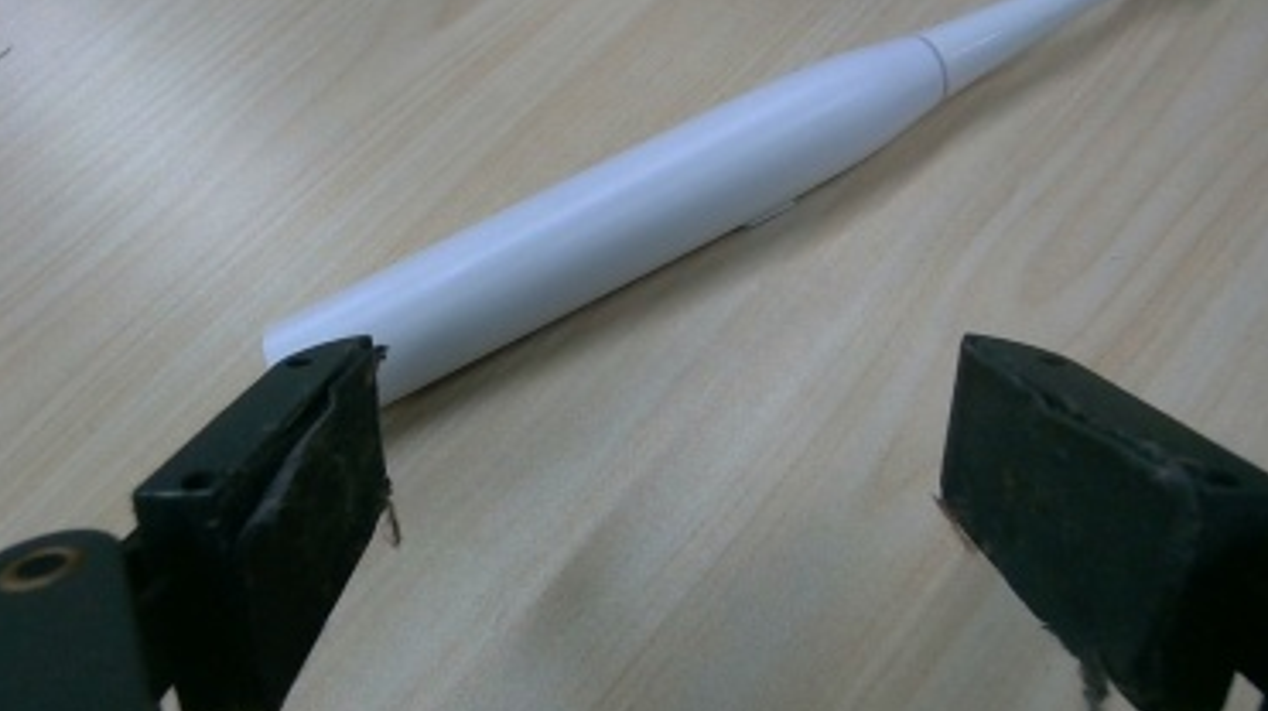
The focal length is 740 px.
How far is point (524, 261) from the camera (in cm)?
14.6
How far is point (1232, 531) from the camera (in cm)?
6.1
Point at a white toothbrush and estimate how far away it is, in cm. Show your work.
Pixel: (562, 247)
Edges: (738, 96), (789, 200)
Size in the image = sqrt((789 - 738)**2 + (200 - 96)**2) = 116 px
Real size ~ 2.4 cm
Distance = focal length * real size / size in the image = 740 * 2.4 / 116 = 15.3 cm
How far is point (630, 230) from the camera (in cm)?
14.8
